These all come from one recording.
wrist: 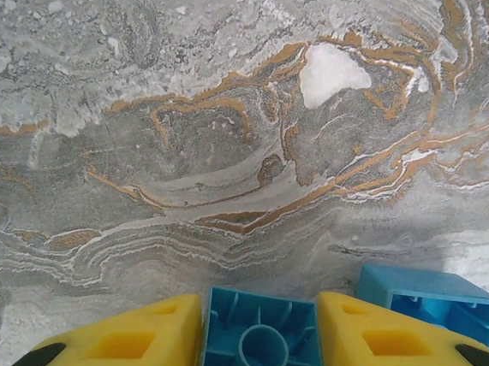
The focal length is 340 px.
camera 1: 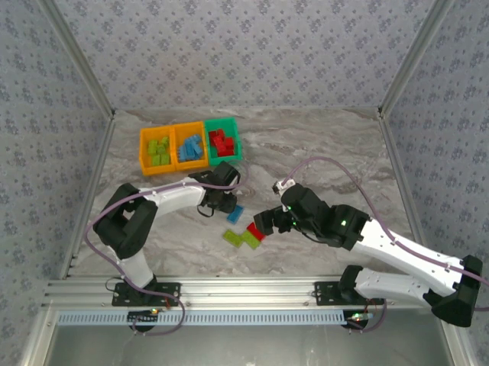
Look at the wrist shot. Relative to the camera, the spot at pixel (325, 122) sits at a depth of 10.2cm.
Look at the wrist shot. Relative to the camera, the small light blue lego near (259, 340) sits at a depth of 7.9cm.
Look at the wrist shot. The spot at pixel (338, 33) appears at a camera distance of 10.0cm.
